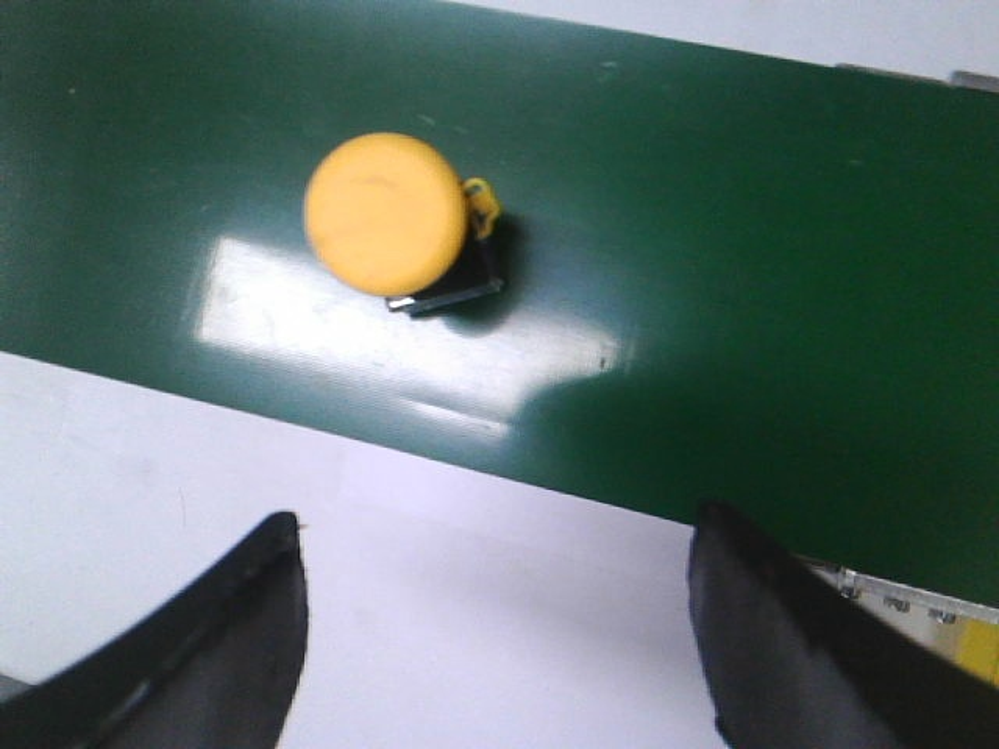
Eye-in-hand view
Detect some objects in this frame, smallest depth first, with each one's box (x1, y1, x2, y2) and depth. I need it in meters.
yellow object: [304, 133, 470, 296]; 0.181 m
yellow object: [462, 178, 501, 240]; 0.236 m
dark green board: [0, 0, 999, 604]; 0.239 m
yellow object: [955, 619, 999, 687]; 0.262 m

